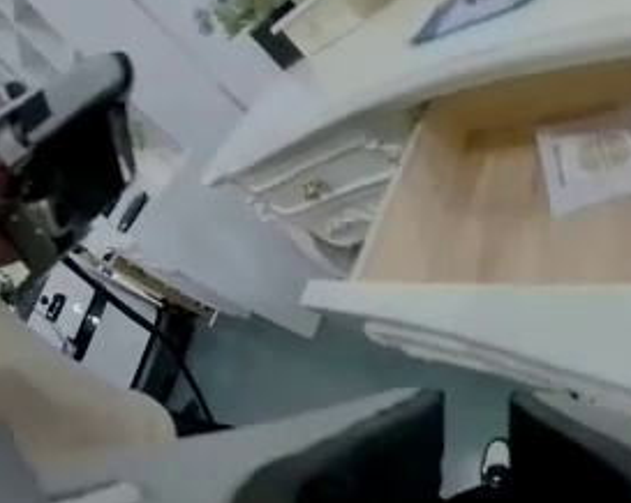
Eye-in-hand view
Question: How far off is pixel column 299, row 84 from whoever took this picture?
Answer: I'd estimate 625 mm.

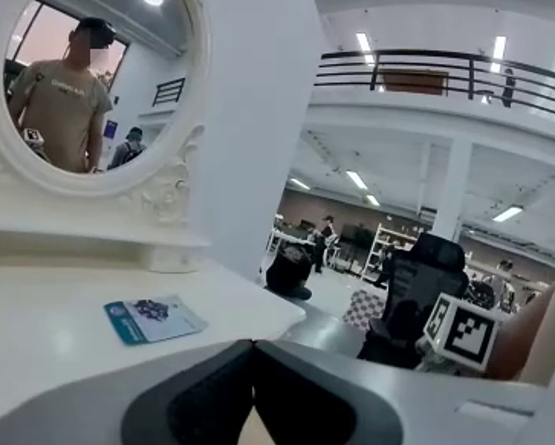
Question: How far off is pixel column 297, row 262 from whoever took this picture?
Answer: I'd estimate 3117 mm.

